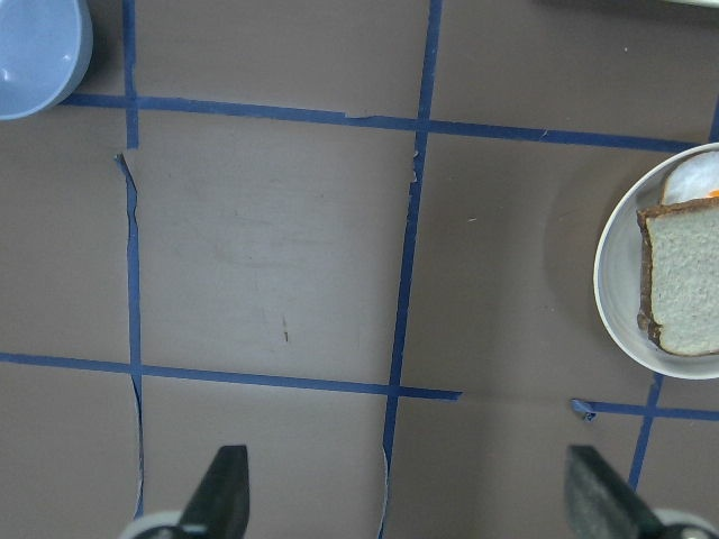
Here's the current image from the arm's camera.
<question>Camera distance of the spot at (306, 67) in millimetres? No need to be exact.</question>
<answer>417 mm</answer>
<question>Is the spot at (128, 399) nearer to the point the photo was taken from than the spot at (334, 87)?</question>
<answer>No</answer>
<question>What's the depth to the spot at (37, 33) in millimetres? No need to be exact.</question>
<answer>408 mm</answer>
<question>From this vantage point, how far off is the spot at (606, 136) in millimetres? No need to be exact.</question>
<answer>427 mm</answer>
<question>How far away does the spot at (103, 55) sit from the point where this was shot in millimetres? No need to be exact.</question>
<answer>417 mm</answer>
<question>Estimate the distance between the camera and the spot at (515, 113). Report lengths in millimetres. No need to be exact.</question>
<answer>423 mm</answer>
<question>How far is the spot at (515, 113) to the spot at (606, 136) in millimetres? No need to be exact.</question>
<answer>78 mm</answer>
<question>What distance separates the spot at (37, 33) from the spot at (306, 67) in millimetres? No need to be exact.</question>
<answer>212 mm</answer>
